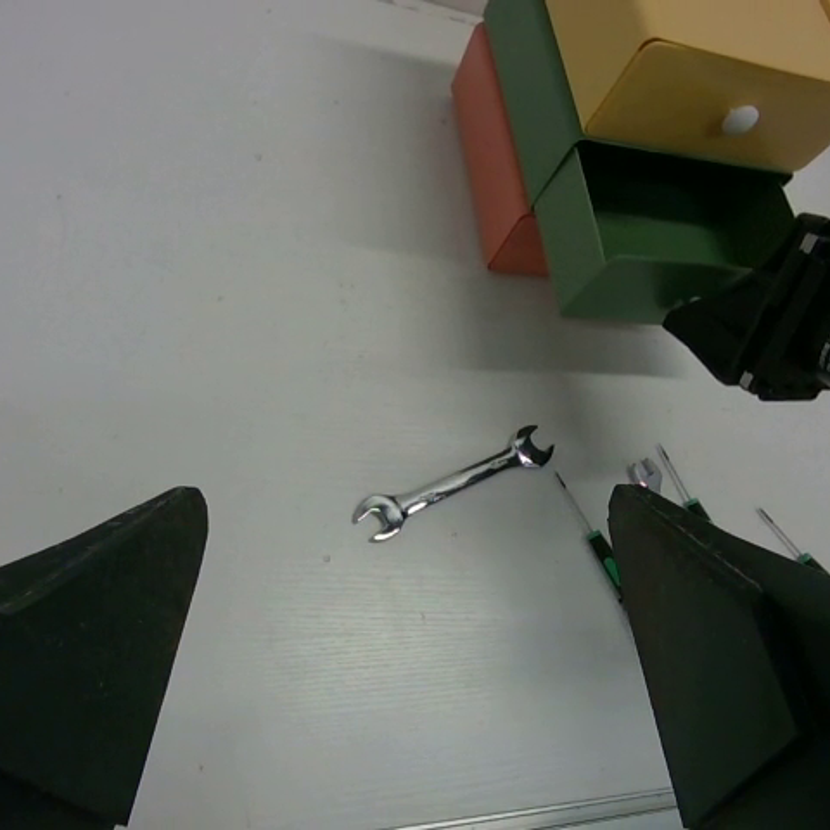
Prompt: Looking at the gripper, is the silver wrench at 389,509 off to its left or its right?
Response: The lateral correction needed for the silver wrench at 389,509 is to the left.

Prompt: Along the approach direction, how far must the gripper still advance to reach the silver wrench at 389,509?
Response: In the pointing direction, the distance still to close between the jaws and the silver wrench at 389,509 is 14.4 centimeters.

